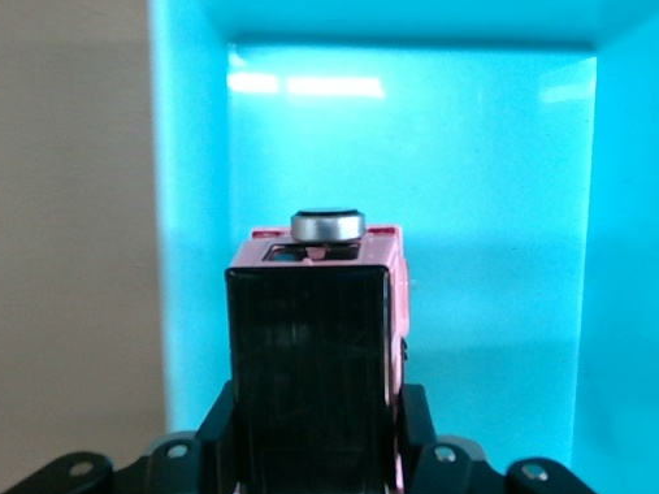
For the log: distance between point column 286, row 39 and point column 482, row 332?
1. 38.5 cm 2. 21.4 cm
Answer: 2.
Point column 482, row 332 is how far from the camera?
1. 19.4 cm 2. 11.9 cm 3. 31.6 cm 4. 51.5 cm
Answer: 3.
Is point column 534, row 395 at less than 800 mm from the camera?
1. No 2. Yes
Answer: 2.
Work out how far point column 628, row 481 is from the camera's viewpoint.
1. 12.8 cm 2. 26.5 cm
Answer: 2.
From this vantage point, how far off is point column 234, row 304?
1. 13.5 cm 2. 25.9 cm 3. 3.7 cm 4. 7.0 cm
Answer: 1.
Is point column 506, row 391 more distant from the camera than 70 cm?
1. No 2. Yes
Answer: 1.
